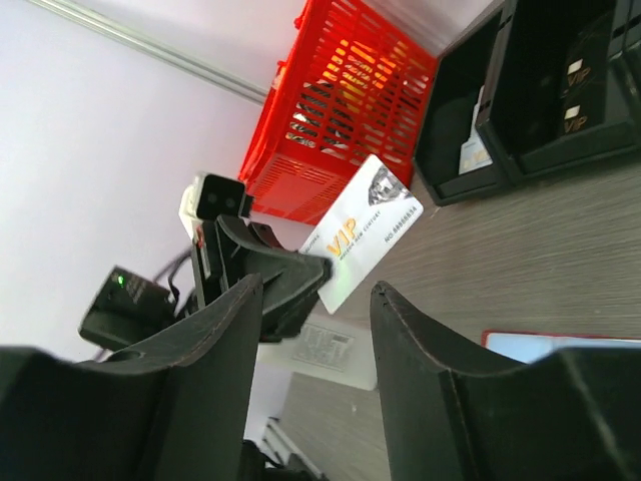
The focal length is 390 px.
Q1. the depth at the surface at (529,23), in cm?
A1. about 35.1 cm

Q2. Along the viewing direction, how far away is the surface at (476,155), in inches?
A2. about 17.0 in

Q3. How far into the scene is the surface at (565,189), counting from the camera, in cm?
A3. about 32.8 cm

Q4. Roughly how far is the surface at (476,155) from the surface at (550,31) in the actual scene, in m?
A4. about 0.130 m

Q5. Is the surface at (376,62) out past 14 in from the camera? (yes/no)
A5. yes

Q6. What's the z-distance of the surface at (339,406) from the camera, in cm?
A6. about 58.4 cm

